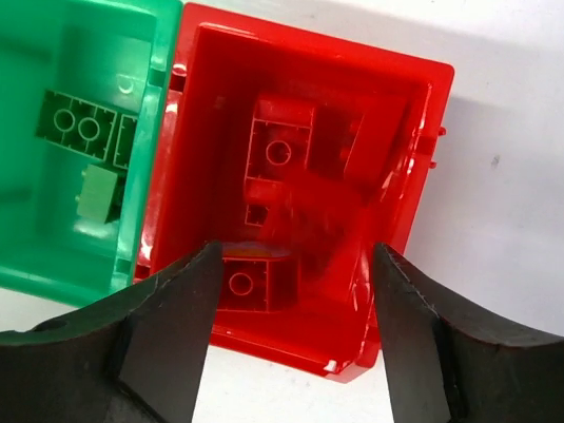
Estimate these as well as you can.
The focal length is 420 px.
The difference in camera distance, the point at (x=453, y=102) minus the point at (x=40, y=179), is -4.0 cm.
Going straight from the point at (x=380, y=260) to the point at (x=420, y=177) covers 6.2 cm.
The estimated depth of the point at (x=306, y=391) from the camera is 28.4 cm.
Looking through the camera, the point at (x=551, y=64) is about 22.8 cm away.
